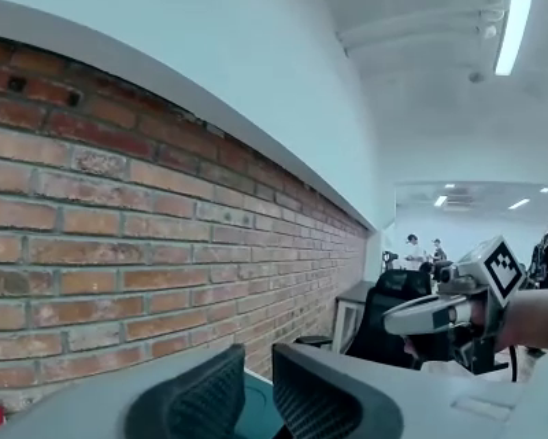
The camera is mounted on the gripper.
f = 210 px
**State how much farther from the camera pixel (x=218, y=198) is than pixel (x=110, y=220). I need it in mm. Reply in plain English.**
The extra depth of pixel (x=218, y=198) over pixel (x=110, y=220) is 247 millimetres.

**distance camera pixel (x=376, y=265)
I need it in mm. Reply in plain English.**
Relative to the camera, pixel (x=376, y=265) sits at a depth of 2648 millimetres.

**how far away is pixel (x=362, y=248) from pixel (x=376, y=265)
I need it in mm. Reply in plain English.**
Pixel (x=376, y=265) and pixel (x=362, y=248) sit about 451 millimetres from each other.

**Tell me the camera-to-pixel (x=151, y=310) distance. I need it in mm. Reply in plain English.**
The distance from the camera to pixel (x=151, y=310) is 396 millimetres.

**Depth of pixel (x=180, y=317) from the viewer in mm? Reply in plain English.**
From where the picture was taken, pixel (x=180, y=317) is about 458 millimetres away.

